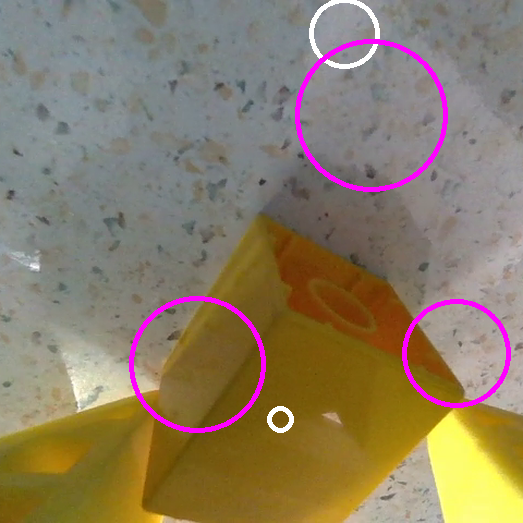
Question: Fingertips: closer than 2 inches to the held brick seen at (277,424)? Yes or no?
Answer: Yes

